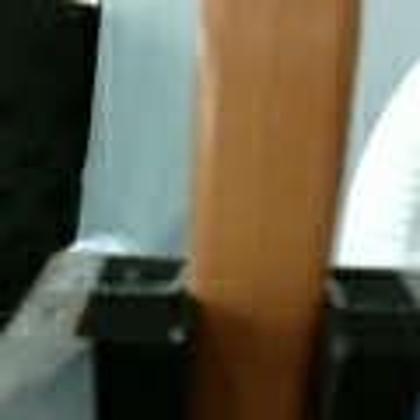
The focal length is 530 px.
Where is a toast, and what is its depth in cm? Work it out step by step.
Pixel: (271, 176)
Opposite edges: (195, 206), (335, 212)
Size in the image = sqrt((335 - 195)^2 + (212 - 206)^2) = 140 px
Real size ≈ 1.5 cm
Distance from the camera = focal length * real size / size in the image = 530 * 1.5 / 140 = 5.7 cm
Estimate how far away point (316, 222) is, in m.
0.056
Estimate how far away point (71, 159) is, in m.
0.699
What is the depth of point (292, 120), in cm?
5.3
